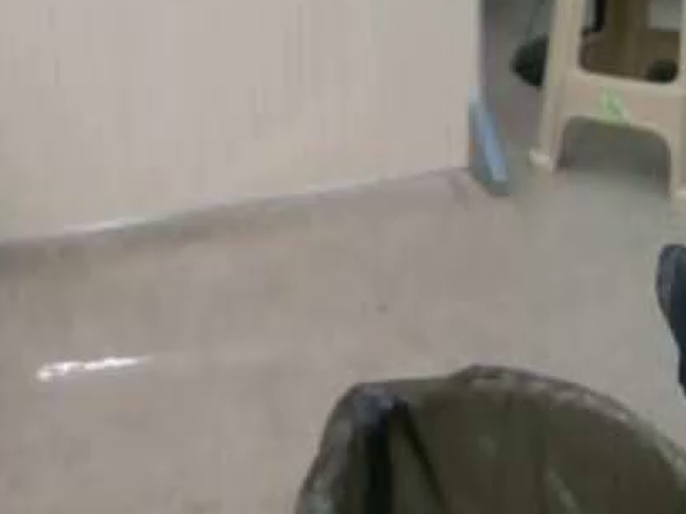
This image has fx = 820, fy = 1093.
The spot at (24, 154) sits 57.1 in from the camera.
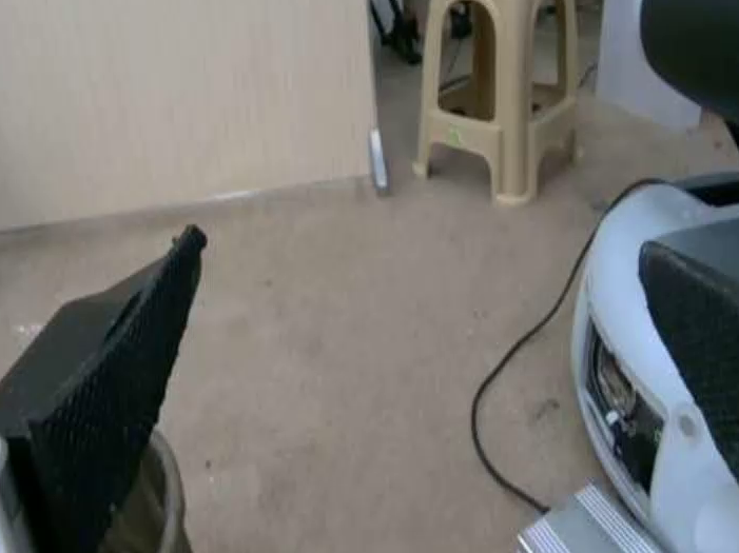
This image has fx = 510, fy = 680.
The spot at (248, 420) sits 32.7 in from the camera.
